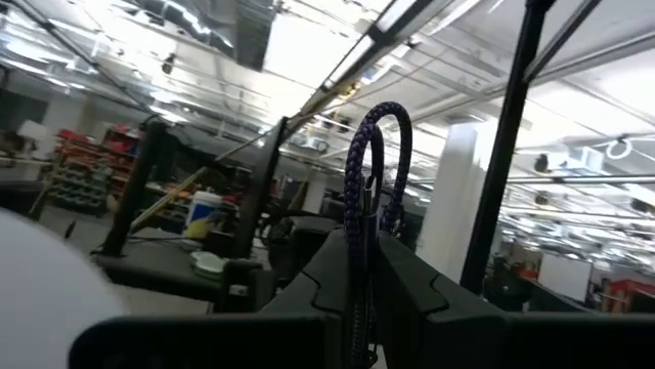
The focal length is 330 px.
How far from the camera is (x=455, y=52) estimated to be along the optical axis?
9.570ft

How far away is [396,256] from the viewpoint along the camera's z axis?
8.3 cm

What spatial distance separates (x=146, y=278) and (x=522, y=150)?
14.316ft

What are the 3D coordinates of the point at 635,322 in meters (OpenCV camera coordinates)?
(0.032, 0.014, 0.035)

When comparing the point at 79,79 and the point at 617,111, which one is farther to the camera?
the point at 79,79

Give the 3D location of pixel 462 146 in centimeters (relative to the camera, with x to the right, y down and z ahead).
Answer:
(149.8, -46.7, 375.9)

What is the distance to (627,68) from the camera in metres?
2.538

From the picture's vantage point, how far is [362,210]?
97 millimetres

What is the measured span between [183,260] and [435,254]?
3157mm

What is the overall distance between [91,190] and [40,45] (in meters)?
1.802

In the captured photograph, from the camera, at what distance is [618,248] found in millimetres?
4179

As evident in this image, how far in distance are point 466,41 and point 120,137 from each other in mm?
4065

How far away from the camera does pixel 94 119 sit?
4045 millimetres

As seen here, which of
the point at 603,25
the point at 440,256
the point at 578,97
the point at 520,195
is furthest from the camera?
the point at 520,195

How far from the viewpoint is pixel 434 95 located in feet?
11.928

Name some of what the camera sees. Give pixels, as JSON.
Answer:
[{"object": "purple cord", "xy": [354, 181]}]

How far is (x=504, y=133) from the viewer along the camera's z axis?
605 mm

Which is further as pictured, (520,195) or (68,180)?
(520,195)
